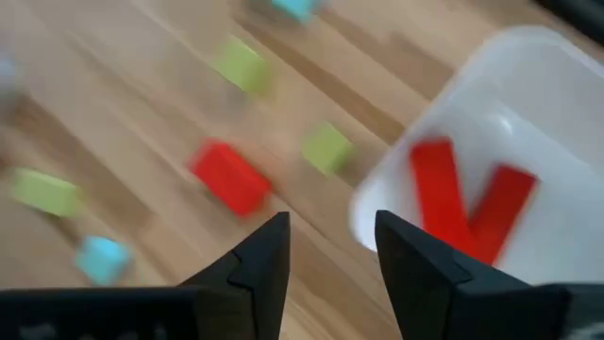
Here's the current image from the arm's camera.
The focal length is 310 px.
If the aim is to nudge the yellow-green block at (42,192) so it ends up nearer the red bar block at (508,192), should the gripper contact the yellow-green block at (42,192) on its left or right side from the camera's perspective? left
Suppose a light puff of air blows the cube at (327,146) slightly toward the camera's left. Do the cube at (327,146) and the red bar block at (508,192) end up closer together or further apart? further apart
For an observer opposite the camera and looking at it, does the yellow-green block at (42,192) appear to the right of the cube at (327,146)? yes
